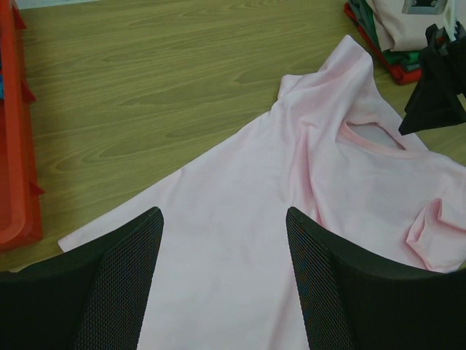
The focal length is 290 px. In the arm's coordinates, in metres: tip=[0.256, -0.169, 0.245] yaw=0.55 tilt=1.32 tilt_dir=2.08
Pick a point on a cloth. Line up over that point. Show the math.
Cloth: pixel (223, 292)
Where the gripper would land: (202, 271)
Gap right in the picture ~ 0.027 m
Gap up in the picture ~ -0.023 m
Picture right, in the arm's axes = (cos(yaw), sin(yaw)) = (cos(0.55), sin(0.55)) = (0.853, 0.523)
Picture up, in the arm's axes = (-sin(yaw), cos(yaw)) = (-0.523, 0.853)
Move = gap right * picture right + gap up * picture up = 0.027 * (0.853, 0.523) + (-0.023) * (-0.523, 0.853) = (0.035, -0.005) m
Target = tip + move = (0.256, -0.169) + (0.035, -0.005) = (0.291, -0.174) m
Distance to move = sqrt(0.035**2 + (-0.005)**2) = 0.035 m
Already lined up (within 0.02 m)? 0.035 >= 0.02, so no
